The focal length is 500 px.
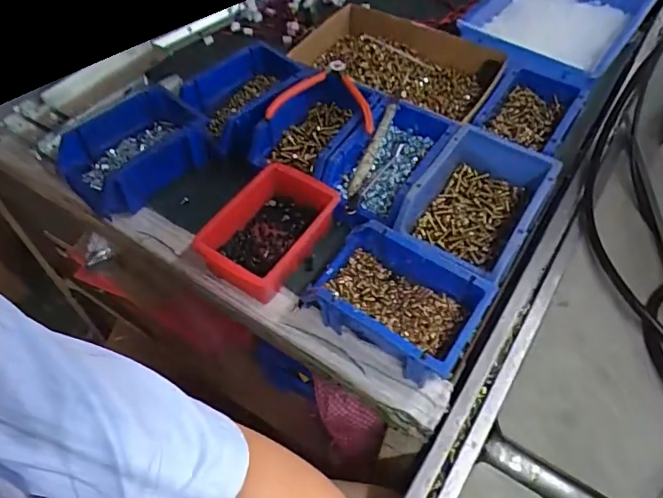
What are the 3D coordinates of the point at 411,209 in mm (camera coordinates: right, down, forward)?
(88, -43, 548)

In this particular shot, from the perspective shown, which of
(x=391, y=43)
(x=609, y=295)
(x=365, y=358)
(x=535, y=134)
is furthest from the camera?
(x=391, y=43)

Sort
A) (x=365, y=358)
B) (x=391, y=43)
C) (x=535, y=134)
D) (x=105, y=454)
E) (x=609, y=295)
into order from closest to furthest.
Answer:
1. (x=105, y=454)
2. (x=365, y=358)
3. (x=609, y=295)
4. (x=535, y=134)
5. (x=391, y=43)

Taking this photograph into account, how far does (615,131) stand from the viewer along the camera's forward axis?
2.318 ft

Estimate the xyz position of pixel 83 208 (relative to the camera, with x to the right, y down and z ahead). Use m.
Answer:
(-0.296, -0.048, 0.601)

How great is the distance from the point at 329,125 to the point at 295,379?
370mm

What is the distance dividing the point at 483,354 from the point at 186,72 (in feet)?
1.78

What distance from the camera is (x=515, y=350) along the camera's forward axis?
53.2cm

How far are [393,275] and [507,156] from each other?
0.21 meters

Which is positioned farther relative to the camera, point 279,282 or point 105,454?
point 279,282

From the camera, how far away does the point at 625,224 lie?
2.108ft

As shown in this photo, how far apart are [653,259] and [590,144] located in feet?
0.58

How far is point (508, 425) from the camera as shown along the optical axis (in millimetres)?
492

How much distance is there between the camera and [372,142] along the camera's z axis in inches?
23.63

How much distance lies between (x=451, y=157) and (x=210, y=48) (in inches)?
18.47

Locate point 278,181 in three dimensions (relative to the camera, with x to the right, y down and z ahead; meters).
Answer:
(-0.061, -0.078, 0.584)

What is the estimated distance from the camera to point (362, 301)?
503mm

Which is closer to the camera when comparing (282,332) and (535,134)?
(282,332)

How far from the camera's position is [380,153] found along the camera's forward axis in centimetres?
61.0

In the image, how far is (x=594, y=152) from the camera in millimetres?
681

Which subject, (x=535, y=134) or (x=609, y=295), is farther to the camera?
(x=535, y=134)

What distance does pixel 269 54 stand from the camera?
2.223 ft

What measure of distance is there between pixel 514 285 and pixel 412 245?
0.551 ft
